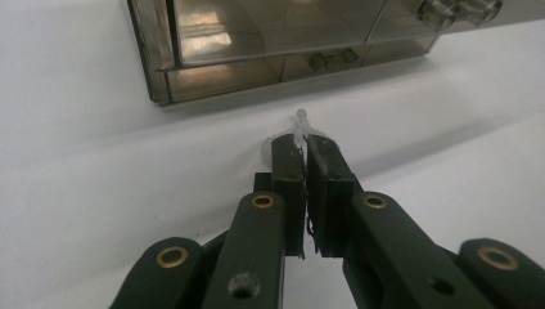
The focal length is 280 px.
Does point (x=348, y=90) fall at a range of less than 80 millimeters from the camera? no
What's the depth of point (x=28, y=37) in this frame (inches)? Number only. 7.4
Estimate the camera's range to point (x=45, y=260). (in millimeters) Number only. 106
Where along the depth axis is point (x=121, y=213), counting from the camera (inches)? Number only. 4.8
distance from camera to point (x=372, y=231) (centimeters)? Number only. 6.2
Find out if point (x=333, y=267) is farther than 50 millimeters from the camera yes
